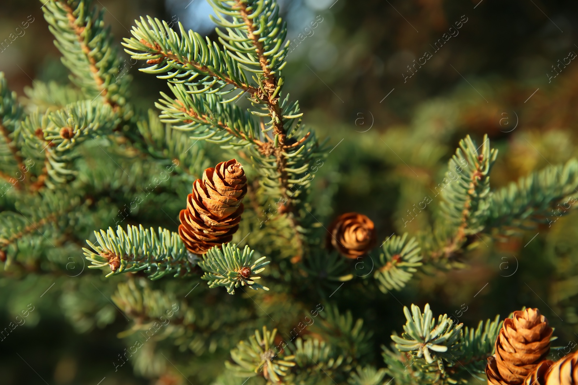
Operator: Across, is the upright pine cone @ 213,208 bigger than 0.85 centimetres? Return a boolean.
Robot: true
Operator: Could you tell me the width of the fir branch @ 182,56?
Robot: Probably around 1.9 centimetres.
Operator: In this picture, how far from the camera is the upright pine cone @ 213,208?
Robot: It's about 19.6 centimetres away.
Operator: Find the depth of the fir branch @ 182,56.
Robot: Around 18.8 centimetres.
